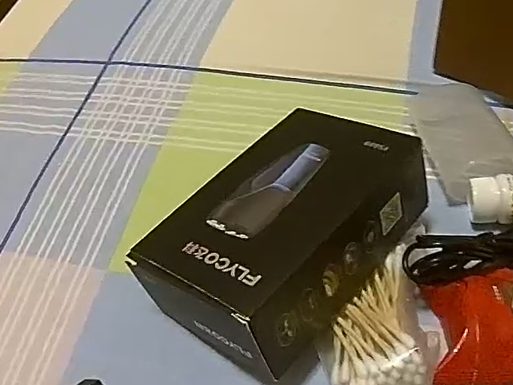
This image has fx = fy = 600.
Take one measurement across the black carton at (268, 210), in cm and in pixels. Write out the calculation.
Physical size: about 8.7 cm
Edge pixels: (216, 173), (363, 278)
Size in pixels = sqrt((363 - 216)^2 + (278 - 173)^2) = 181 px
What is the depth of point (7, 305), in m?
0.296
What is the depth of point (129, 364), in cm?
27.7
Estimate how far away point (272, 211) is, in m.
0.262
